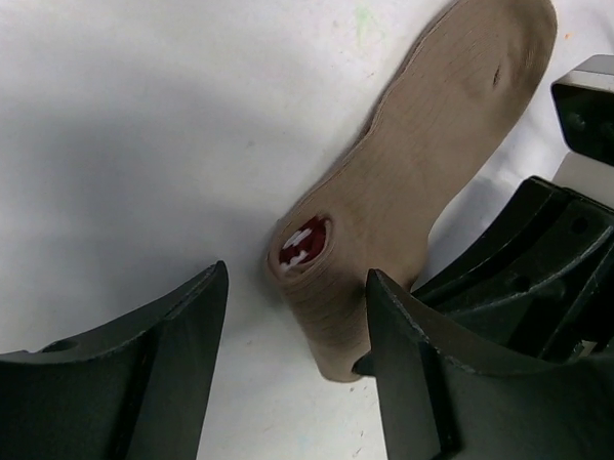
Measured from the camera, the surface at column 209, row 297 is 12 centimeters away.
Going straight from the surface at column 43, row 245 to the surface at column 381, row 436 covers 24 centimeters.
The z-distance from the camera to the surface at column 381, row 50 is 16 centimeters.
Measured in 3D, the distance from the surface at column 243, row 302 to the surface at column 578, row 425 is 14 centimeters.
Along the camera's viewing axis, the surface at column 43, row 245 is 12 centimeters out.
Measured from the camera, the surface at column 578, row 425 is 4 centimeters away.
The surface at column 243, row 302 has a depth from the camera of 17 centimeters.
